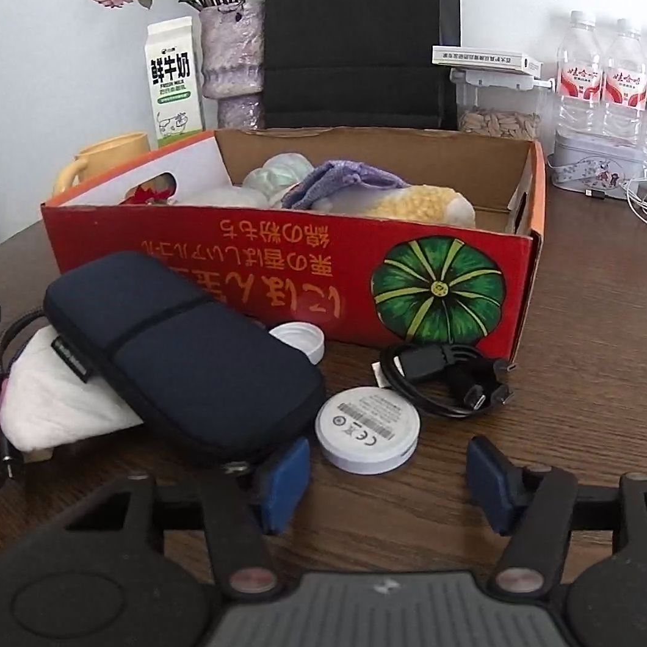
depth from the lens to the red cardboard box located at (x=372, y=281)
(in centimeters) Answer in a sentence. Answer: The camera sees the red cardboard box located at (x=372, y=281) at a depth of 20.0 centimeters.
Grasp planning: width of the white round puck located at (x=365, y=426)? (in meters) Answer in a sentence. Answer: The white round puck located at (x=365, y=426) is approximately 0.039 meters in width.
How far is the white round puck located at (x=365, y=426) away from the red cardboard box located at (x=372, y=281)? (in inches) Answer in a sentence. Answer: In the real scene, the white round puck located at (x=365, y=426) and the red cardboard box located at (x=372, y=281) are separated by 2.6 inches, point to point.
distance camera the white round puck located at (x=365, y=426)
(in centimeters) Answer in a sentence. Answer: The z-distance from the camera to the white round puck located at (x=365, y=426) is 17.0 centimeters.
